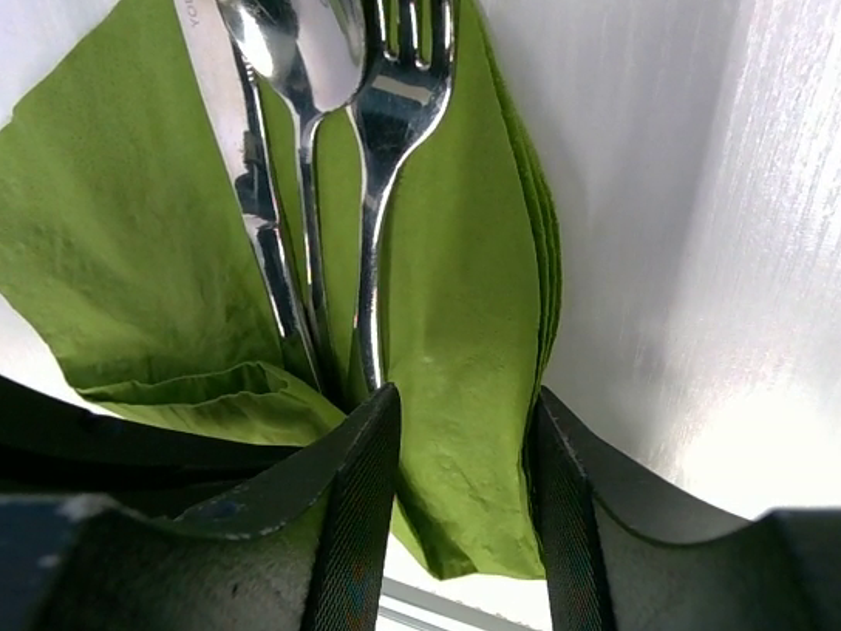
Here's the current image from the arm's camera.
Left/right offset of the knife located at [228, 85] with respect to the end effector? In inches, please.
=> left: 2.1 inches
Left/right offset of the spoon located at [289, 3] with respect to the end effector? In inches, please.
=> left: 1.3 inches
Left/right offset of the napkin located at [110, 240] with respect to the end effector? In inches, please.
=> left: 4.3 inches
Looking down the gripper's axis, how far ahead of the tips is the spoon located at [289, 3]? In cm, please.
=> 3.8 centimeters
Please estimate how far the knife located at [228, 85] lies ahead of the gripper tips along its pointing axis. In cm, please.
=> 4.8 centimeters
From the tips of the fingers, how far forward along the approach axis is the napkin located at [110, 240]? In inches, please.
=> 2.2 inches
